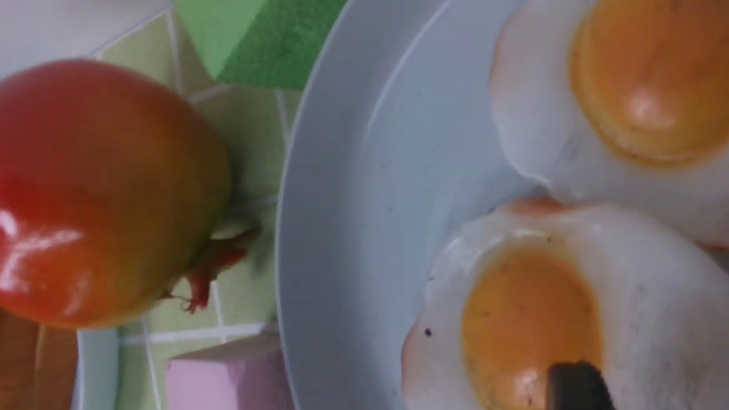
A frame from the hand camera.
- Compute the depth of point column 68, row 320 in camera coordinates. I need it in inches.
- 8.1 in
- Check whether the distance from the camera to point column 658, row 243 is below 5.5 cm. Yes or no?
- no
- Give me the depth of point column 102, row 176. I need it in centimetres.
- 19.4 cm
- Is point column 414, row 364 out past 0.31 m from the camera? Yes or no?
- no
